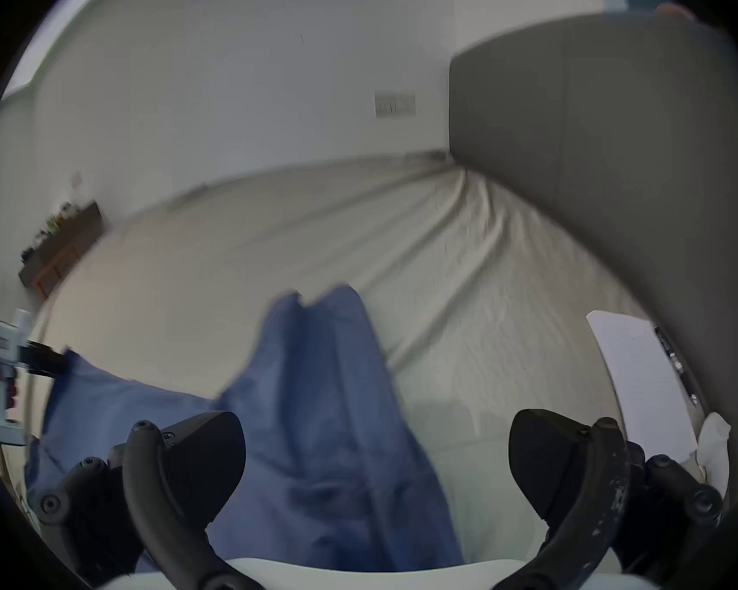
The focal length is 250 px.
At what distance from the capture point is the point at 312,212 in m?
0.52

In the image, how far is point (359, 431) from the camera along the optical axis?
0.563 feet

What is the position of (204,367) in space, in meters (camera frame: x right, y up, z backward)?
(-0.187, -0.082, -0.232)

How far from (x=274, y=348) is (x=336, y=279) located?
13.3 centimetres

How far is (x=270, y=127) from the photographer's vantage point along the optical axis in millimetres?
902

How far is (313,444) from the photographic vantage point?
0.560 feet

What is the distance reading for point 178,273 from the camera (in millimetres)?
388

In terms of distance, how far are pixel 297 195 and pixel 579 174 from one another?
67.5 centimetres

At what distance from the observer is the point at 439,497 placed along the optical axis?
128mm

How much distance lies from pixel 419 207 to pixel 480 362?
1.247ft

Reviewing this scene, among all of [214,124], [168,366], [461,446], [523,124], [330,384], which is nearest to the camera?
[461,446]

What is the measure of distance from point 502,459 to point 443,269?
245mm

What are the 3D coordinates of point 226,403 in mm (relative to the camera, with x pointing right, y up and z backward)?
(-140, -106, -201)

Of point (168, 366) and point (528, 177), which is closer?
point (168, 366)

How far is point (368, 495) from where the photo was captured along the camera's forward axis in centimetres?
13.2

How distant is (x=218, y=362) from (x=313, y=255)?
21.5 centimetres

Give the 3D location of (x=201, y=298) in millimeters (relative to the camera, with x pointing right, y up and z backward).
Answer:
(-258, -5, -325)

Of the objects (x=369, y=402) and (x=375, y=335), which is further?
(x=375, y=335)

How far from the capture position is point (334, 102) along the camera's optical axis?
855 millimetres

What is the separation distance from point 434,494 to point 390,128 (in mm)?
1210

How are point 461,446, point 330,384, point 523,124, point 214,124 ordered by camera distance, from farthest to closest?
point 214,124
point 523,124
point 330,384
point 461,446

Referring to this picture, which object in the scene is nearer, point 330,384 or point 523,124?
point 330,384

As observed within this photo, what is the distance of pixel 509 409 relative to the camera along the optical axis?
0.17 m
